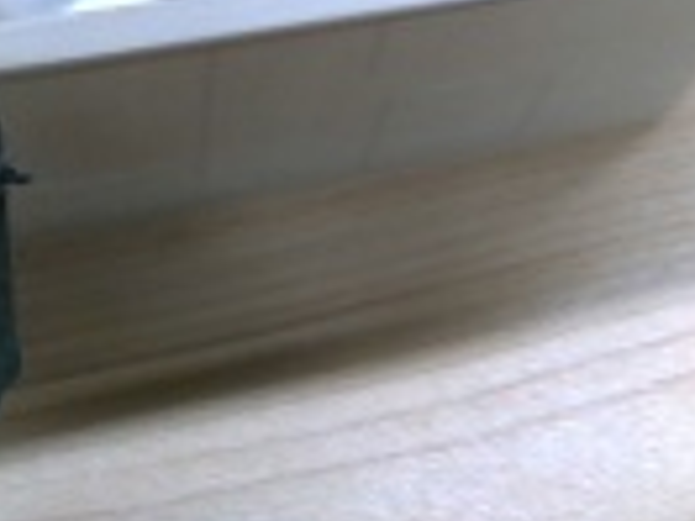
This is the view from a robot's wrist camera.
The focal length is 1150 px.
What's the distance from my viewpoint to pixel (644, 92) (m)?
Roughly 0.172m

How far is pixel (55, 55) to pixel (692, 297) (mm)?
Roughly 104mm

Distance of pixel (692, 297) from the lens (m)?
Roughly 0.174m

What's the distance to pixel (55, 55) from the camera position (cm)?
Roughly 11.4cm

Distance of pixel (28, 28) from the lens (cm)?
Roughly 11.4cm

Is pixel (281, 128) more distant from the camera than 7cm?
Yep

